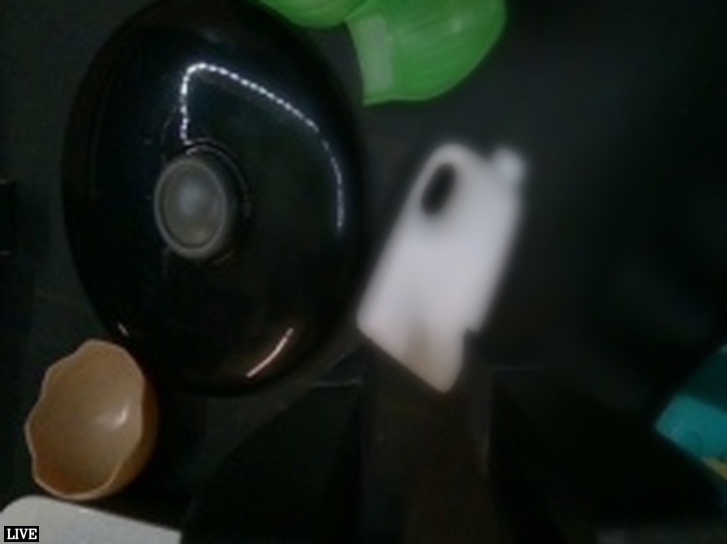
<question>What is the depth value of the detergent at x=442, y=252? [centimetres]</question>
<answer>18.0</answer>
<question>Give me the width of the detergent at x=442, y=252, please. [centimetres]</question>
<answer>4.0</answer>
